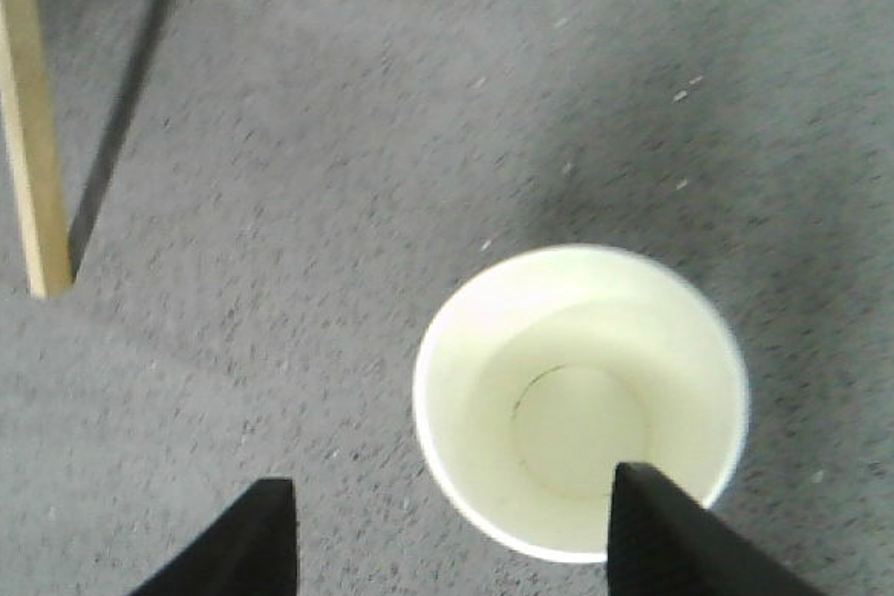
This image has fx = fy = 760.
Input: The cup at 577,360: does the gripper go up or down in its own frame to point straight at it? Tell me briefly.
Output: Move the gripper down.
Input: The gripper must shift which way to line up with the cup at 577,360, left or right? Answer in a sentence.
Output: Relative to the end effector, the cup at 577,360 falls on the right.
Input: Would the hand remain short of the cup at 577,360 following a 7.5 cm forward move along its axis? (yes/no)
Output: Yes
